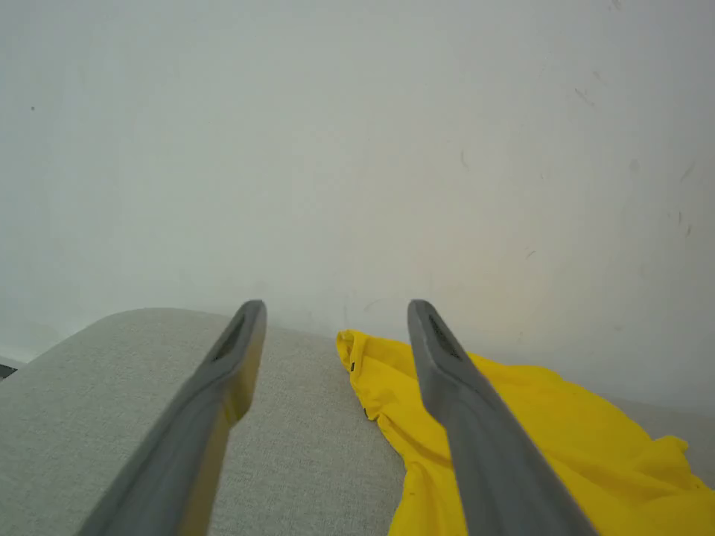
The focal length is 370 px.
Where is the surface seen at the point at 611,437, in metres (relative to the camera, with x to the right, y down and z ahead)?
(0.229, 0.153, 0.335)

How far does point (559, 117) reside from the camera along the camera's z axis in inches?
17.10

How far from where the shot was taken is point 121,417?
294 millimetres

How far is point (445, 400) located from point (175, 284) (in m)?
0.616

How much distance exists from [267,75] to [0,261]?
62.2 centimetres

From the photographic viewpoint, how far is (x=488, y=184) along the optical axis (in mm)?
472

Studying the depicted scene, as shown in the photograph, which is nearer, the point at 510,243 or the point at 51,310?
the point at 510,243

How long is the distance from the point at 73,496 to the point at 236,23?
0.502m

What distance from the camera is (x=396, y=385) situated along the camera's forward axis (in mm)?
321

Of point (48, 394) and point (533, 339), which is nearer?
point (48, 394)

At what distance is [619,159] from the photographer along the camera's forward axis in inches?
17.36

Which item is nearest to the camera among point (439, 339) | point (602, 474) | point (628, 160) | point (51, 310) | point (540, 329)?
point (439, 339)

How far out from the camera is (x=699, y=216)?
450 millimetres

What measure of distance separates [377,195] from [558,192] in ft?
0.752

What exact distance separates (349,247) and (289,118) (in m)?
0.192

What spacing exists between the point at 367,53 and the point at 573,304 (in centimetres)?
43.0

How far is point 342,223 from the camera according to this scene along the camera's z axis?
0.521 metres

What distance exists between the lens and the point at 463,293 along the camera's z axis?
1.752 feet

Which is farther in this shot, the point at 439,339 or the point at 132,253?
the point at 132,253

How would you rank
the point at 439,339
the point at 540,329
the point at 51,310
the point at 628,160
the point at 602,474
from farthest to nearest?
the point at 51,310
the point at 540,329
the point at 628,160
the point at 602,474
the point at 439,339

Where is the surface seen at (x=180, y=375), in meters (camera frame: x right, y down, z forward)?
(-0.169, 0.103, 0.351)

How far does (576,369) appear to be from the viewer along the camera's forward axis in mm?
552

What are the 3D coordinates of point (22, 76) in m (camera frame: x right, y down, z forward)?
(-0.496, -0.284, 0.508)
